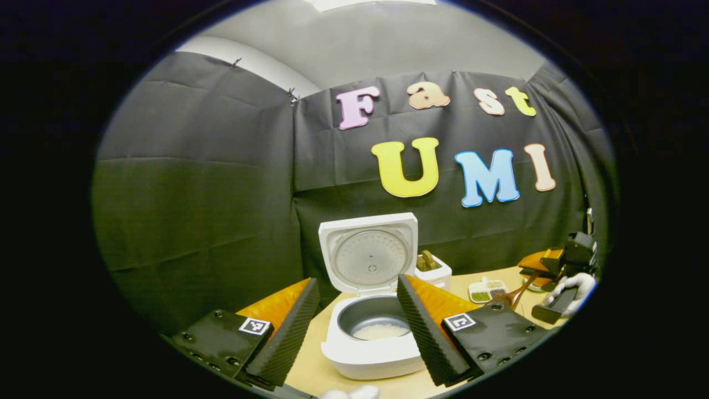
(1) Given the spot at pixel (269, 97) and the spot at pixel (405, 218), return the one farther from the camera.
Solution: The spot at pixel (269, 97) lies farther out.
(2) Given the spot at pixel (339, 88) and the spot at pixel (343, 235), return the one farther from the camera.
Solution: The spot at pixel (339, 88) lies farther out.
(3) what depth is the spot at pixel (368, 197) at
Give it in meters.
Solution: Close to 0.943 metres.
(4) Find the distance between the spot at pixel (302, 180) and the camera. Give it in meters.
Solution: 1.057 metres from the camera.
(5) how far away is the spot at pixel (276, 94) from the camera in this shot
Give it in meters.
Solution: Estimated at 0.996 metres.
